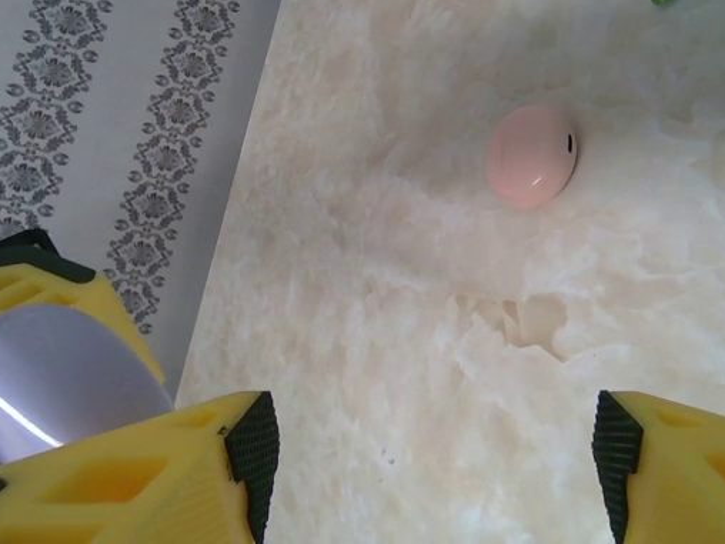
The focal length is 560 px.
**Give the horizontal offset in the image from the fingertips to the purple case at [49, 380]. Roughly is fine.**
left by 6 centimetres

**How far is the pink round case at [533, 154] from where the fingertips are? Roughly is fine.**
about 18 centimetres

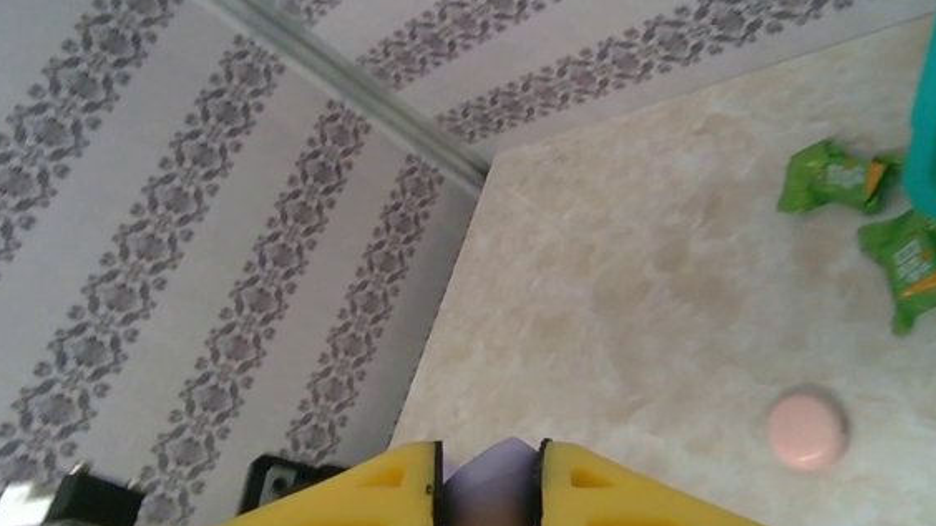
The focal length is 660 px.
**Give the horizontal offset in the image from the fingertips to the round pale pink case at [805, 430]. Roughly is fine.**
right by 20 centimetres

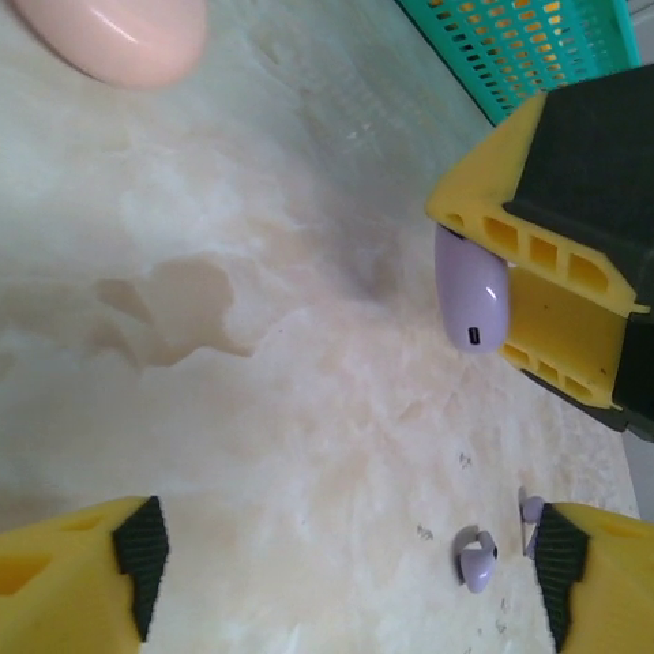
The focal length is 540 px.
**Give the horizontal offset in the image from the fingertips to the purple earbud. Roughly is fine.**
right by 5 centimetres

